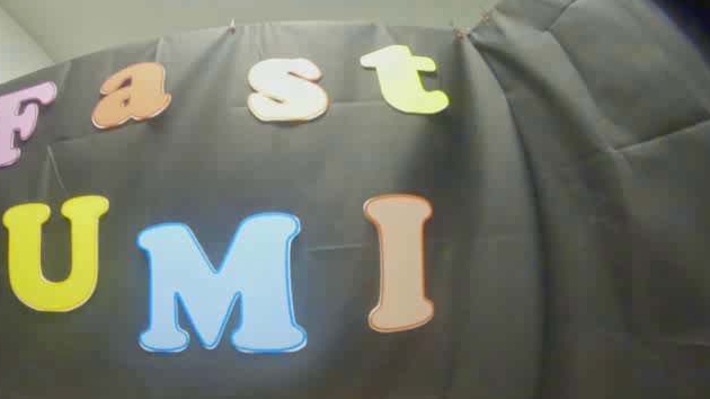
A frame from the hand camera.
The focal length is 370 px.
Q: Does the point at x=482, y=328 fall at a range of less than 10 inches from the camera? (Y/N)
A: N.
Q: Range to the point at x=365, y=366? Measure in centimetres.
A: It's about 64.1 centimetres away.
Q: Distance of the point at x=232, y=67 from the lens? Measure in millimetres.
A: That's 826 millimetres.
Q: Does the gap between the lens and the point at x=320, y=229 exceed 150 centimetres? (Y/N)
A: N.
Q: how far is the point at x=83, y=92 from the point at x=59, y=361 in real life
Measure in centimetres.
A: They're about 79.0 centimetres apart.
